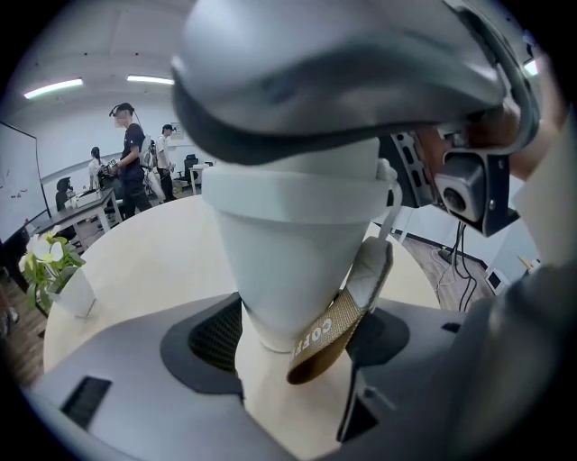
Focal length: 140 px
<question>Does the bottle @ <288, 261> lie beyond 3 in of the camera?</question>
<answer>No.</answer>
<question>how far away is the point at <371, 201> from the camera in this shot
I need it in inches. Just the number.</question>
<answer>2</answer>
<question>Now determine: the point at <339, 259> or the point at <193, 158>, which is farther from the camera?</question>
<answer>point at <193, 158></answer>
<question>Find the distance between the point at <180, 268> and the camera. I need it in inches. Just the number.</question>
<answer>9</answer>
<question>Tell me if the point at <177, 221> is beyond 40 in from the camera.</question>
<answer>No.</answer>
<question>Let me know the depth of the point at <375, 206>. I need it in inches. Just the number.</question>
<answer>2</answer>
